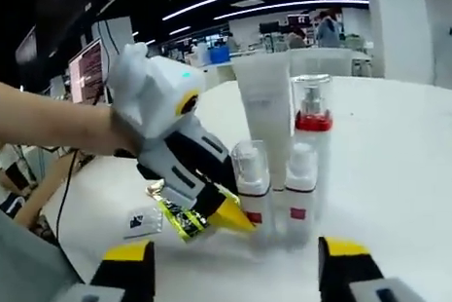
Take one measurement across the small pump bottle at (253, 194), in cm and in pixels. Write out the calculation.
Physical size ≈ 2.8 cm
Opposite edges: (239, 197), (270, 192)
Size in the image = √((270 - 239)² + (197 - 192)²) = 31 px
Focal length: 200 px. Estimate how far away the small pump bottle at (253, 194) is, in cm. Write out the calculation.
Distance from the camera = focal length · physical size / size in the image = 200 · 2.8 / 31 = 18.1 cm
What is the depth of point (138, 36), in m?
4.479
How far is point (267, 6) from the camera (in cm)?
434.5
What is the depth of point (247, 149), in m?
0.167
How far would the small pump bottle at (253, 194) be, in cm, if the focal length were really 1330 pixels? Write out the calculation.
Distance from the camera = focal length · physical size / size in the image = 1330 · 2.8 / 31 = 120.1 cm
